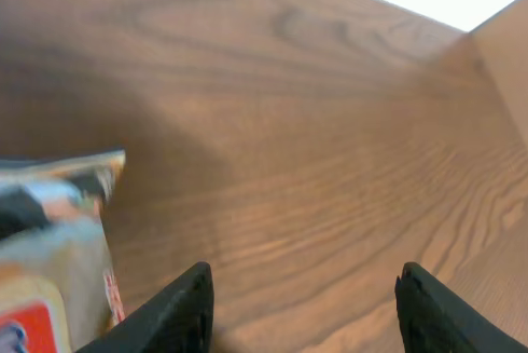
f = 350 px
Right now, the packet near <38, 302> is 6.8 cm from the gripper tips.
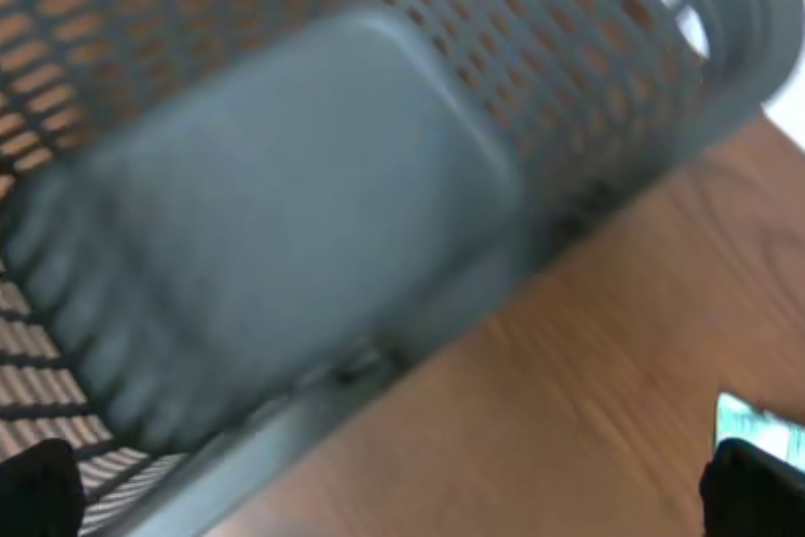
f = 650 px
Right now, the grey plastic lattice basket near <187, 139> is 43.8 cm from the gripper tips.
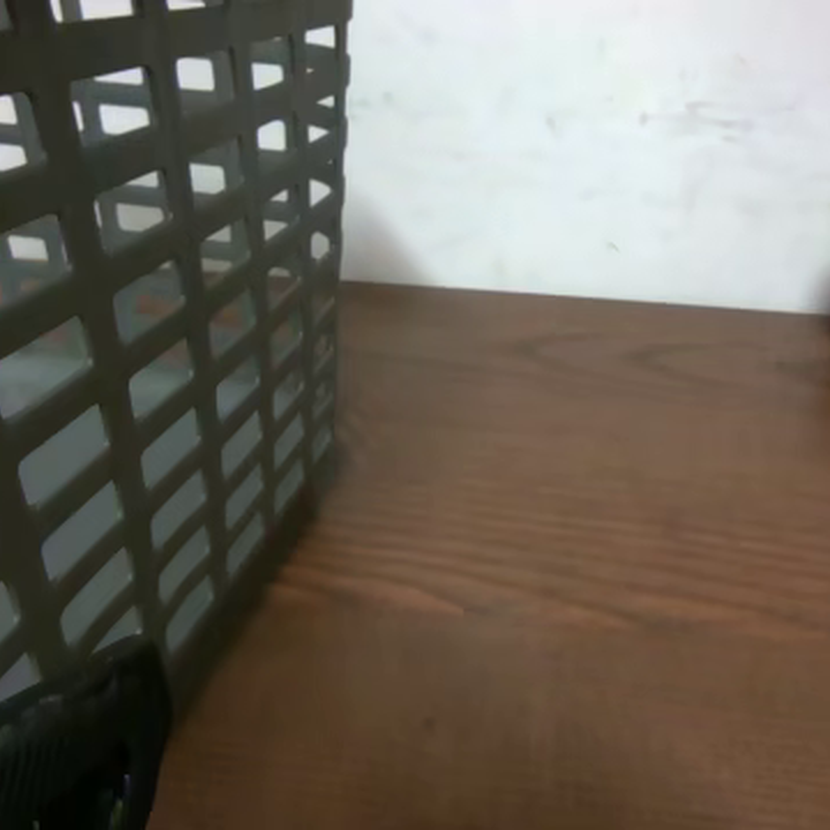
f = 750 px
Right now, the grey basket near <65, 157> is 13.7 cm from the gripper tips.
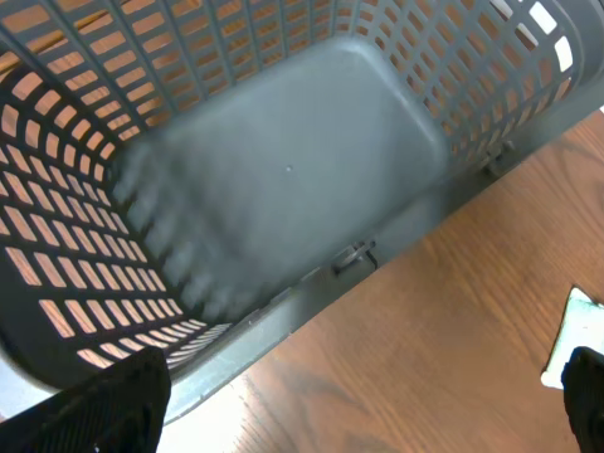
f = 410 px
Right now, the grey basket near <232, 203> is 41.8 cm from the gripper tips.
